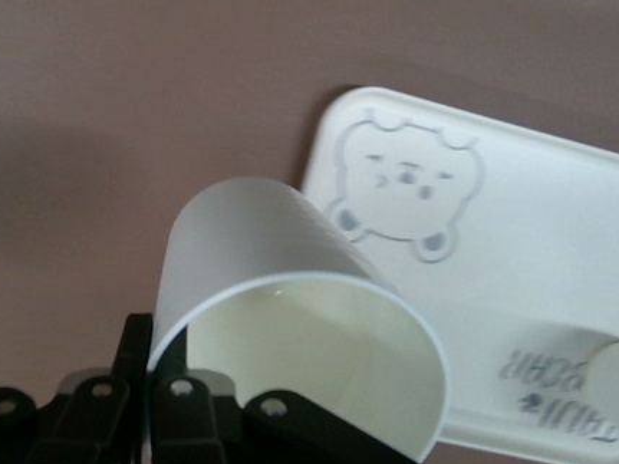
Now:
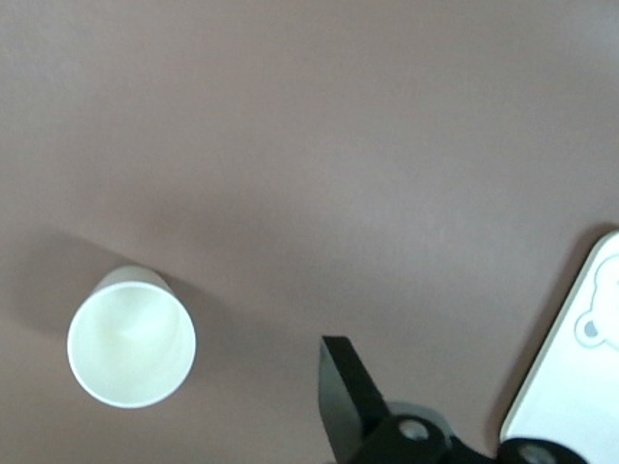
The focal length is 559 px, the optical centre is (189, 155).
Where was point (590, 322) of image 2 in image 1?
[346, 212]
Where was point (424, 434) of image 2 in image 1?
on the gripper
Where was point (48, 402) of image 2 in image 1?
out of view
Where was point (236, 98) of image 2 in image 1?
out of view
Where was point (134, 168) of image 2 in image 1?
out of view
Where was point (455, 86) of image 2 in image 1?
out of view
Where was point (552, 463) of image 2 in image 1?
on the gripper
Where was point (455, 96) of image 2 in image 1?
out of view
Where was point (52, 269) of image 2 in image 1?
out of view
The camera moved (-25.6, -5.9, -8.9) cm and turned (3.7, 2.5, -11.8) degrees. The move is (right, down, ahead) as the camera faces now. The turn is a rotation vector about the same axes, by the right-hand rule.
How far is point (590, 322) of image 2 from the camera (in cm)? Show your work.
In image 1: (346, 212)
Lens distortion: small
Corrected for the turn = (346, 212) rotated by (-3.7, -2.5, 11.8) degrees = (303, 276)
Disparity in x = 303 - 590 = -287 px
Pixels from centre = 303 - 189 = 114 px
Depth = (focal length · move right - pixels from centre · move ahead) / disparity = (559 · (-25.6) - 114 · (-8.9)) / (-287) = (-14310.4 - (-1014.6)) / (-287) = -13295.8 / (-287) = 46.3 cm
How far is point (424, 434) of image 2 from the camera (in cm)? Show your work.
In image 1: it moves with the camera, so can't triangulate
Estimated depth ≈ 10.2 cm
